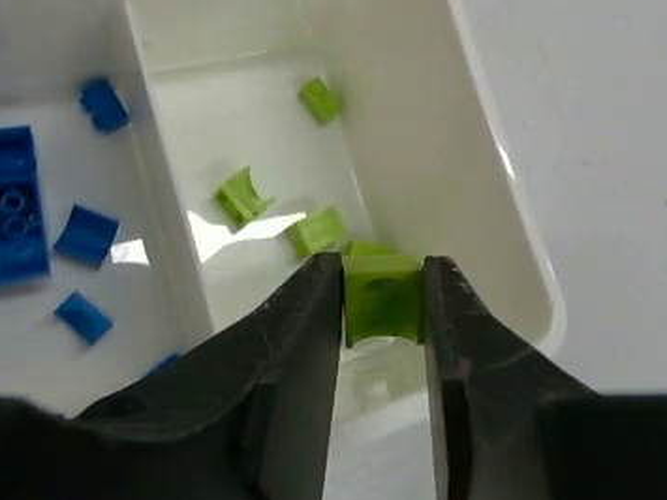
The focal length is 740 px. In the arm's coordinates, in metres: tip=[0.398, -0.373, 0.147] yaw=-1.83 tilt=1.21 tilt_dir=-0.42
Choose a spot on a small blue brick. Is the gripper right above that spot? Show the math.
Small blue brick: pixel (89, 322)
Where the gripper would land: (392, 271)
Error right in the picture ≈ -0.060 m
Error up in the picture ≈ 0.001 m
Picture right, in the arm's axes = (cos(yaw), sin(yaw)) = (cos(-1.83), sin(-1.83)) = (-0.256, -0.967)
Picture up, in the arm's axes = (-sin(yaw), cos(yaw)) = (0.967, -0.256)
Move = error right × picture right + error up × picture up = -0.060 × (-0.256, -0.967) + 0.001 × (0.967, -0.256) = (0.016, 0.058) m
Target = tip + move = (0.398, -0.373) + (0.016, 0.058) = (0.414, -0.315) m
Length of the move = √(0.016² + 0.058²) = 0.060 m
Lined up (within 0.02 m)? 0.060 ≥ 0.02, so no
